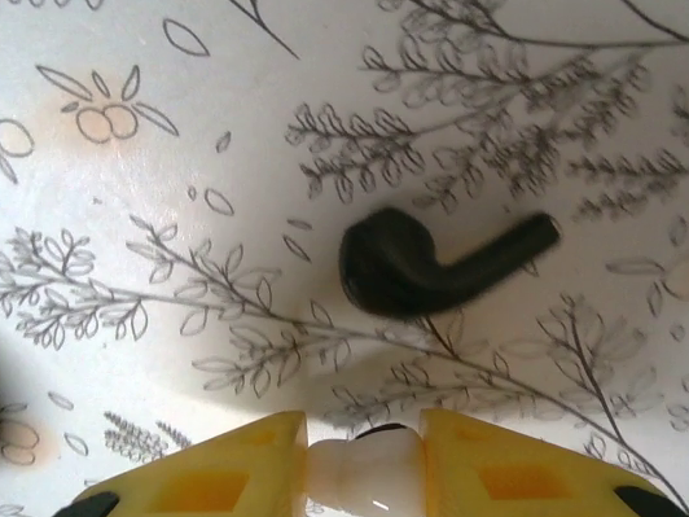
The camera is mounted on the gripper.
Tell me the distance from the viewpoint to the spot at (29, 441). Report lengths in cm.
11
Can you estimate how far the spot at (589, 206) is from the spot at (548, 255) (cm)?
1
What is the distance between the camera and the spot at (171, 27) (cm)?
7
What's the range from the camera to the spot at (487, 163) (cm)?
7
